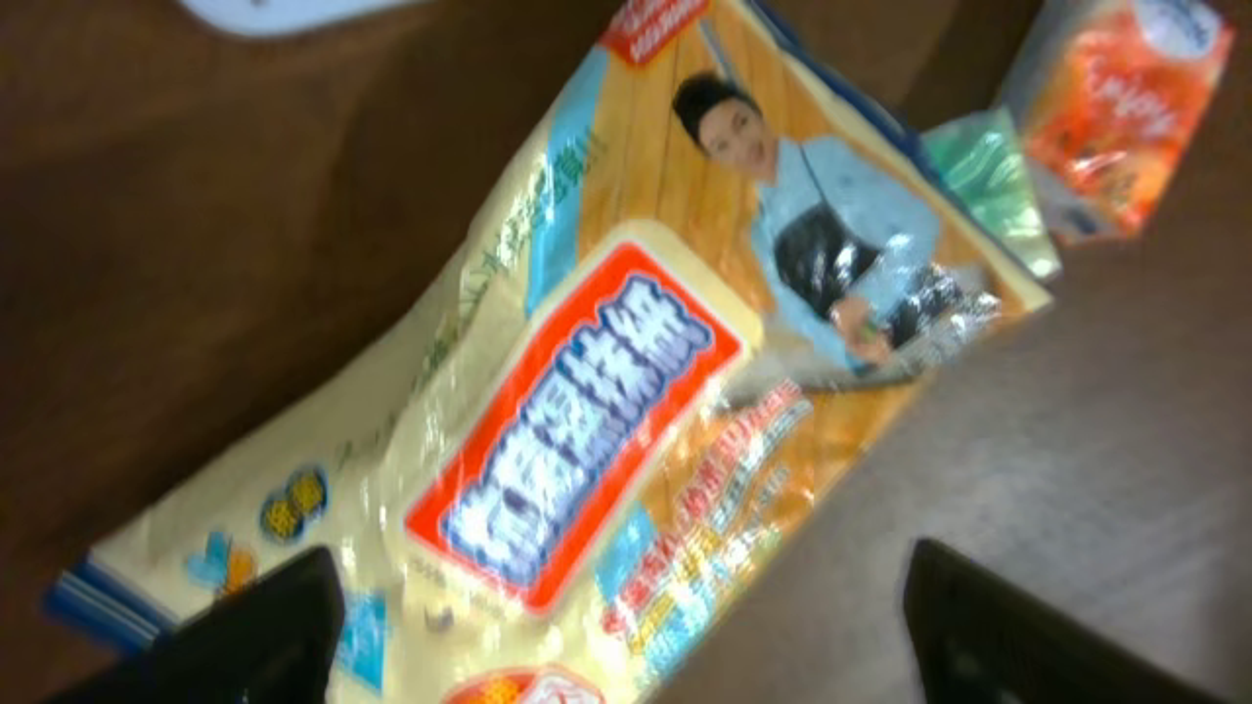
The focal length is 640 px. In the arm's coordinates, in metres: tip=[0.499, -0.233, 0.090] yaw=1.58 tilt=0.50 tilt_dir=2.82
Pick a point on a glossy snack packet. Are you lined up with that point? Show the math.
Glossy snack packet: at (1110, 85)
Going straight down, the gripper lands at: (582, 496)
Gap right in the image ≈ 0.154 m
Gap up in the image ≈ 0.116 m
Image right, in the arm's axes = (cos(yaw), sin(yaw)) = (cos(1.58), sin(1.58)) = (-0.009, 1.000)
Image up, in the arm's axes = (-sin(yaw), cos(yaw)) = (-1.000, -0.009)
Move = gap right × image right + gap up × image up = 0.154 × (-0.009, 1.000) + 0.116 × (-1.000, -0.009) = (-0.117, 0.153) m
New position = tip + move = (0.499, -0.233) + (-0.117, 0.153) = (0.382, -0.080) m
Distance to move = √((-0.117)² + 0.153²) = 0.193 m
Lined up (within 0.02 m)? 0.193 ≥ 0.02, so no
